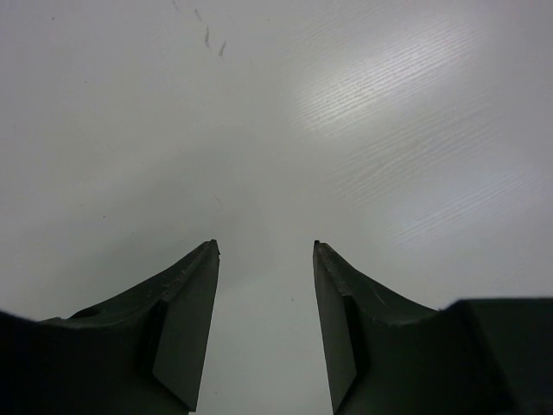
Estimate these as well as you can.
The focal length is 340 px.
Q1. Estimate depth: point x=308, y=111. Measure in mm.
A1. ~324 millimeters.

Q2. Please verify whether the lens is less than 210 millimeters from point x=140, y=272.
A2. No.

Q3. Depth reading at point x=112, y=264 (mm)?
A3. ~352 millimeters.

Q4. Estimate the real-world distance between point x=140, y=272 and point x=476, y=101. Measure in mm.
A4. ~380 millimeters.

Q5. What's the distance between point x=112, y=264 and point x=308, y=111 (mm)?
A5. ~254 millimeters.

Q6. closest to cam between point x=366, y=59 and point x=219, y=309?
A6. Point x=366, y=59.

Q7. Point x=283, y=124 and point x=366, y=59: distance (mm)?
A7. ~98 millimeters.

Q8. Please tell me the depth of point x=283, y=124 as seen from the camera. Measure in mm.
A8. ~326 millimeters.

